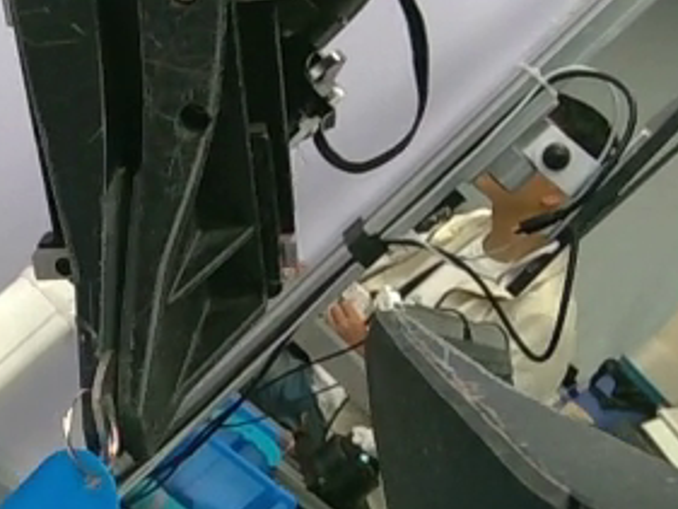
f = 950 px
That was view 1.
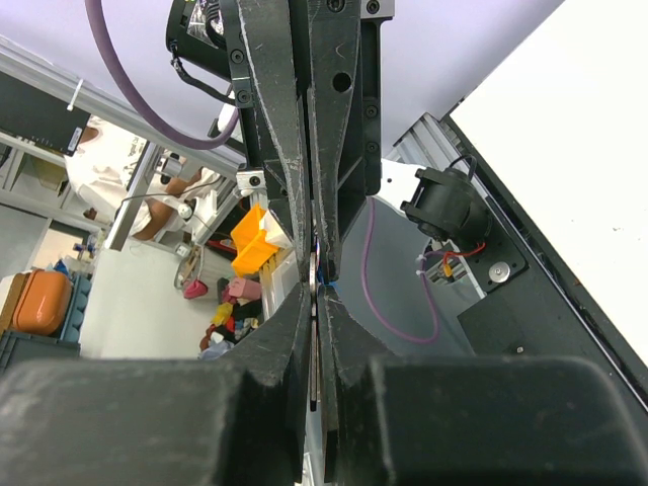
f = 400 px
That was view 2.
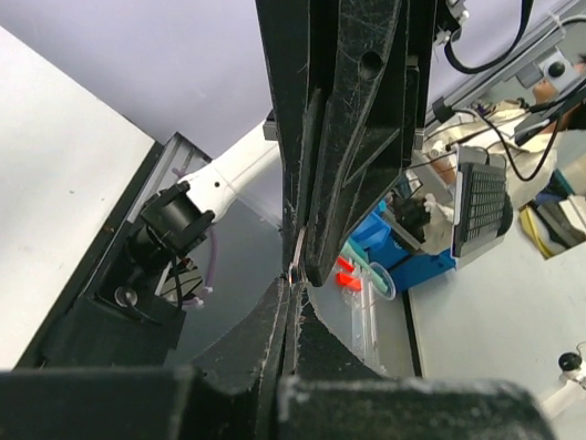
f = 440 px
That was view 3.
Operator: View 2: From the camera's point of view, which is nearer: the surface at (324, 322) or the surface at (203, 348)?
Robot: the surface at (324, 322)
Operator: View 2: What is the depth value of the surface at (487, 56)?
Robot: 71.7 centimetres
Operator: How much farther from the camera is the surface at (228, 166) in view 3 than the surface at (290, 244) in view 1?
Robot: 25.7 centimetres
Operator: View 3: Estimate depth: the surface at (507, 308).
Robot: 237.2 centimetres
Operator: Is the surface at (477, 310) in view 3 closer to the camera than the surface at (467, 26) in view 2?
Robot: no
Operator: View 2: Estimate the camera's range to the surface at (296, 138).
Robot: 16.0 centimetres
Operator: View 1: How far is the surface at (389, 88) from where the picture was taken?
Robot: 81.1 centimetres
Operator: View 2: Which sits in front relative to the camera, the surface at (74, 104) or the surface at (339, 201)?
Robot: the surface at (339, 201)
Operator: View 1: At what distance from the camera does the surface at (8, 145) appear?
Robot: 76.4 centimetres
